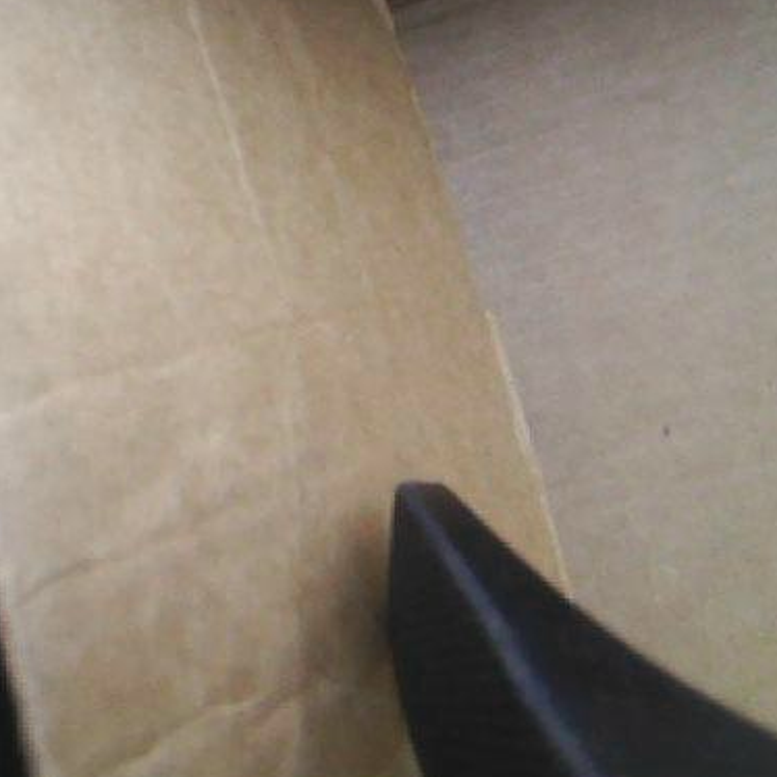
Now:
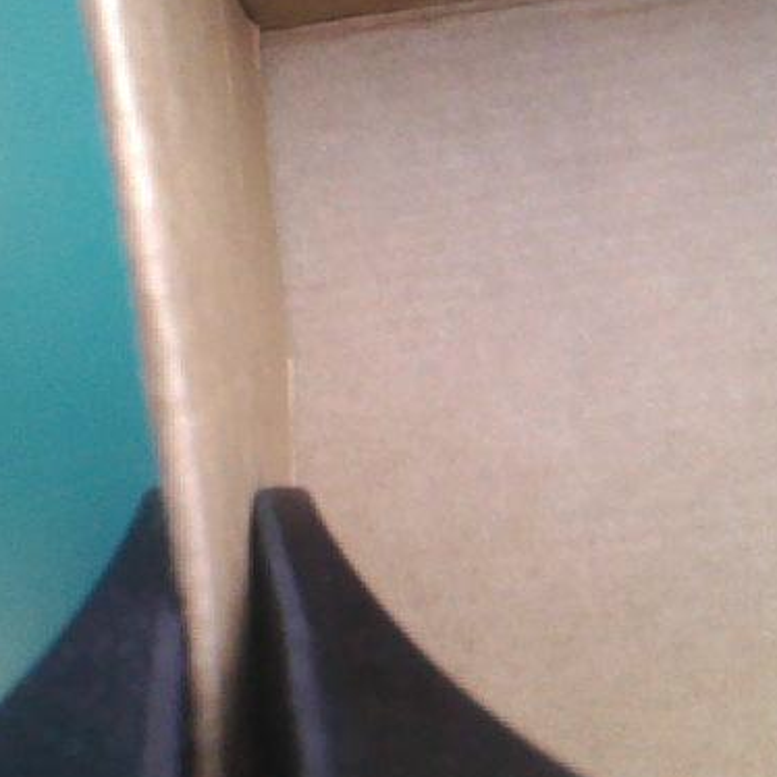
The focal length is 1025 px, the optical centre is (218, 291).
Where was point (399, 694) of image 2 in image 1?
on the gripper
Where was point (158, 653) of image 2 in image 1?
on the gripper
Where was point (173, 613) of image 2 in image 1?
on the gripper
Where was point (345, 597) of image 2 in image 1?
on the gripper
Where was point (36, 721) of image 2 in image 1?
on the gripper
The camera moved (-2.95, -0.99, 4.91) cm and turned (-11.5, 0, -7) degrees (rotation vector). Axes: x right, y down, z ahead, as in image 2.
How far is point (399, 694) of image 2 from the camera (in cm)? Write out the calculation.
In image 1: it moves with the camera, so can't triangulate
Depth ≈ 7.5 cm
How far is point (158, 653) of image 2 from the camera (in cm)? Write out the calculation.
In image 1: it moves with the camera, so can't triangulate
Depth ≈ 8.2 cm
